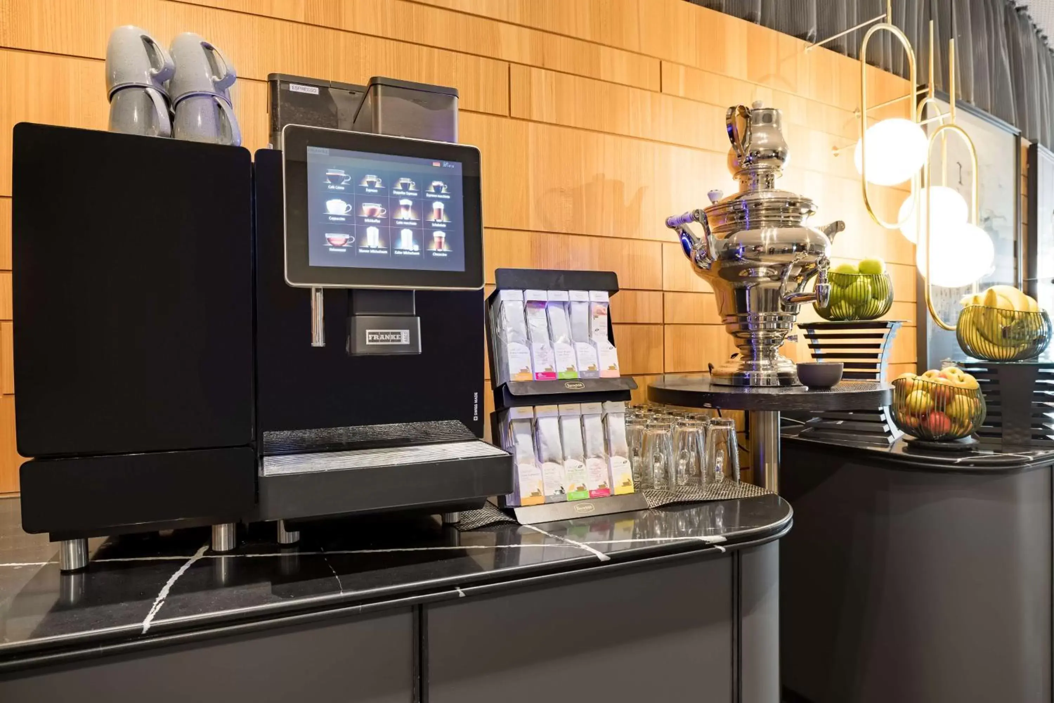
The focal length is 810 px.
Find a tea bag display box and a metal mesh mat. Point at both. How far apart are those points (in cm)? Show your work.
Tea bag display box: pixel (554, 404), depth ≈ 132.1 cm
Metal mesh mat: pixel (651, 496), depth ≈ 140.3 cm
Difference in the image plane ≈ 23.9 cm
Depth difference = 140.3 − 132.1 = 8.2 cm
Total distance = √(difference in the image plane² + depth difference²) = √(23.9² + 8.2²) = 25.3 cm
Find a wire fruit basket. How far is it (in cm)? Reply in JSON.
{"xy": [936, 409], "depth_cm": 171.4}
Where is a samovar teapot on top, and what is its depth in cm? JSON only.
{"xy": [757, 252], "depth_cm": 157.9}
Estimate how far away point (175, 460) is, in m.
1.049
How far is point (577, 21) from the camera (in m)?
1.949
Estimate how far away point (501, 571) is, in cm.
109.2
